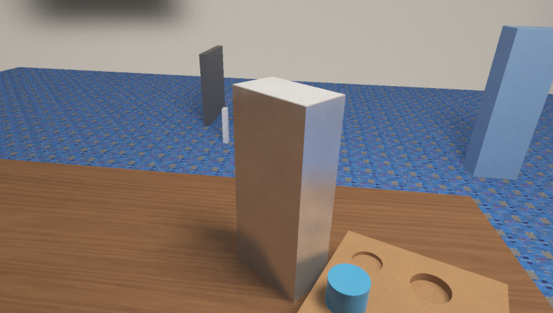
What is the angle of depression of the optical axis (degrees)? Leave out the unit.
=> 25
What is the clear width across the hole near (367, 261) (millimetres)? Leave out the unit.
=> 37
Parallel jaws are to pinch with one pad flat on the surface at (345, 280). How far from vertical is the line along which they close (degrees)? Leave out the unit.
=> 0
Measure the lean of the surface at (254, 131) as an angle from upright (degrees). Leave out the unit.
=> 0
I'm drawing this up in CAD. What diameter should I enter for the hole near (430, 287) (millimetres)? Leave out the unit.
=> 44
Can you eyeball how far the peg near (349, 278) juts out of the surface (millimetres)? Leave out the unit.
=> 32
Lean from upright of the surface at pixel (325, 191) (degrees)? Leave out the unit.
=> 0
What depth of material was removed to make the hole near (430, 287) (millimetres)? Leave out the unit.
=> 11
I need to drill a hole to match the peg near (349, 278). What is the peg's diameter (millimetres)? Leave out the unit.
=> 44
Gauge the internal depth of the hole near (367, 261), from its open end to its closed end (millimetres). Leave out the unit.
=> 5
